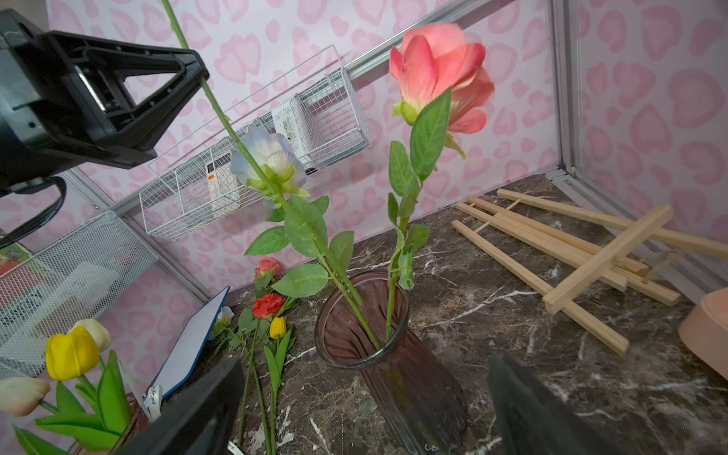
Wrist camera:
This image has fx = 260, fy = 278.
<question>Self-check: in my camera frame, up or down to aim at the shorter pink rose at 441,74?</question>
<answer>Up.</answer>
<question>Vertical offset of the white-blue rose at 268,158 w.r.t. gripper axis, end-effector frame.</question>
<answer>Up by 28 millimeters.</answer>
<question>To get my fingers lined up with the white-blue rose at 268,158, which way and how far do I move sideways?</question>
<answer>Left by 103 millimeters.</answer>
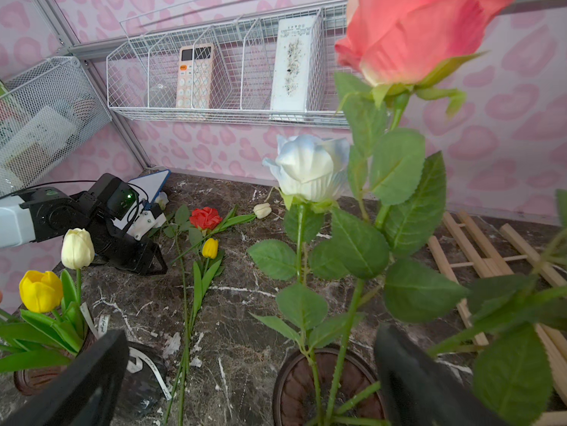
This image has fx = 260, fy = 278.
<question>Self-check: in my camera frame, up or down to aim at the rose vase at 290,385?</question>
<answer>Down.</answer>
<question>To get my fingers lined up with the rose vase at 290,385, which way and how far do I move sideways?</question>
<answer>Right by 40 millimeters.</answer>
